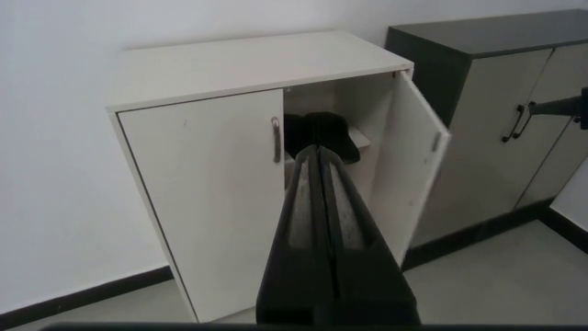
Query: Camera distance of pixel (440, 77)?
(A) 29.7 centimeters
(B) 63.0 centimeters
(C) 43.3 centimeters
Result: (B)
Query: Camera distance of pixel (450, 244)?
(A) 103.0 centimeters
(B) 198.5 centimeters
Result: (A)
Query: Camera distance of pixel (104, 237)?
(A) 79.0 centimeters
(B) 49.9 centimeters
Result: (A)
